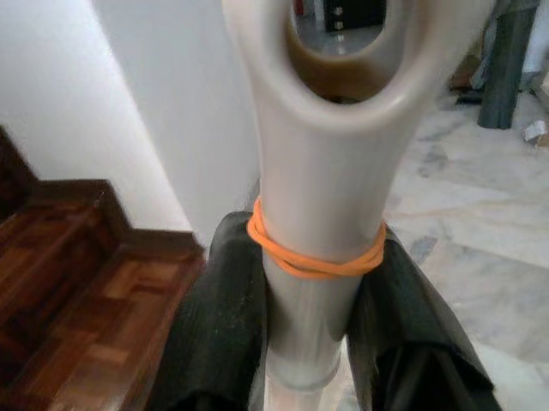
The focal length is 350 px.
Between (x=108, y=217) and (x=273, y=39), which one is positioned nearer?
(x=273, y=39)

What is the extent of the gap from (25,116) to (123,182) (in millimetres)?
262

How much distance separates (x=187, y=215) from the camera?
0.886 metres

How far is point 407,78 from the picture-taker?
0.221 ft

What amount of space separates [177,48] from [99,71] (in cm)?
23.4

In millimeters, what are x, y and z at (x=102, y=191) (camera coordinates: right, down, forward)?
(-439, -31, 886)

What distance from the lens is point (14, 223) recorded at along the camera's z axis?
0.905m

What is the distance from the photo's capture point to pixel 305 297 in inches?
2.60

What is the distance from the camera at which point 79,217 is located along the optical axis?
890 mm

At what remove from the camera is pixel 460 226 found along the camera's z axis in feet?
3.729

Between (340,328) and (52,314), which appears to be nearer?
(340,328)

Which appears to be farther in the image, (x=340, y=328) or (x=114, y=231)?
(x=114, y=231)

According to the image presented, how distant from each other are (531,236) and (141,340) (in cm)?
111.8

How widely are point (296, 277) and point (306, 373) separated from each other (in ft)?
0.146

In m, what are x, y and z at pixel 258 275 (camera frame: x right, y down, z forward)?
(-0.003, 0.014, 0.067)

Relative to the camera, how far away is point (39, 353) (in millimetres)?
806

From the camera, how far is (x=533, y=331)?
0.837m
